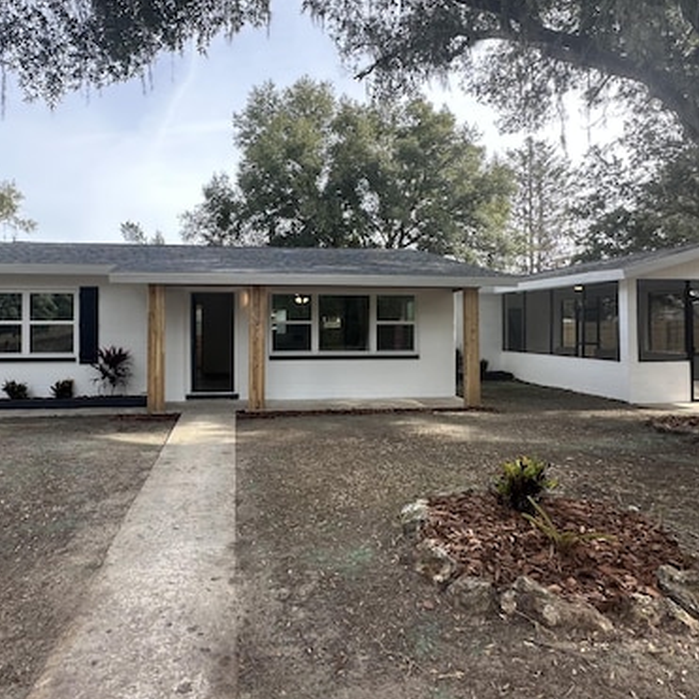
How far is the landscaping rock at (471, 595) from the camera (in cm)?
277.3
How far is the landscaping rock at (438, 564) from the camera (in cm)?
314.9
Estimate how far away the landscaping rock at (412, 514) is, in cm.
379.5
